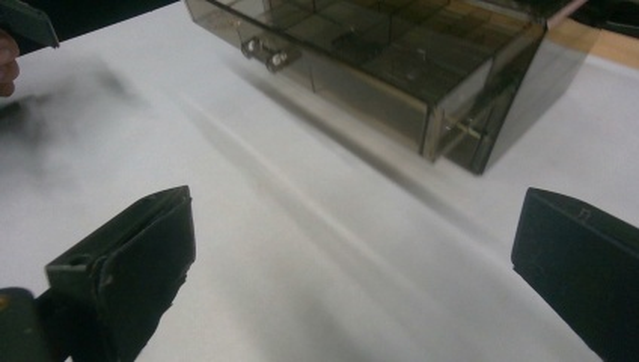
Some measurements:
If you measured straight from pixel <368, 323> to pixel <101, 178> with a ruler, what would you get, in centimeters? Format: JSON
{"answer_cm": 22.4}
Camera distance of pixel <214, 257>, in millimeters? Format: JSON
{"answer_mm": 201}
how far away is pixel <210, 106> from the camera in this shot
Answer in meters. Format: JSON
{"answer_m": 0.298}
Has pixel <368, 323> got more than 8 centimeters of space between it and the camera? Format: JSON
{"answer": true}
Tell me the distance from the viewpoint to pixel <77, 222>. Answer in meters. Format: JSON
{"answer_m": 0.227}
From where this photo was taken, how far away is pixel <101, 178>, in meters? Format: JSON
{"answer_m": 0.252}
